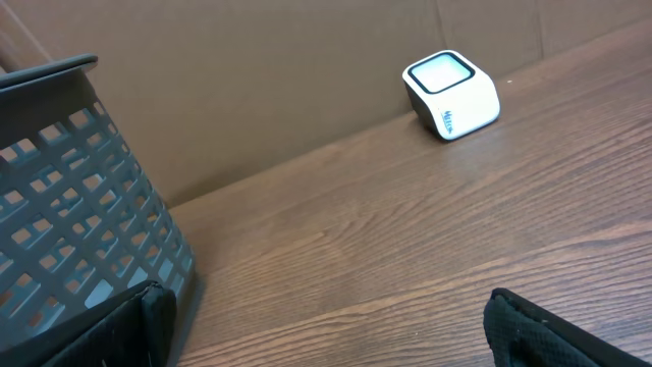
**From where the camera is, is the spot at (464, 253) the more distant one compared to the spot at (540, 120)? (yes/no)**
No

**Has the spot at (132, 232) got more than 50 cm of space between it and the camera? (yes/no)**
No

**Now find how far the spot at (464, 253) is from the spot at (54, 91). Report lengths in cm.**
Around 37.1 cm

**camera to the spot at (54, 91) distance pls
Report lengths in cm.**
Around 26.5 cm

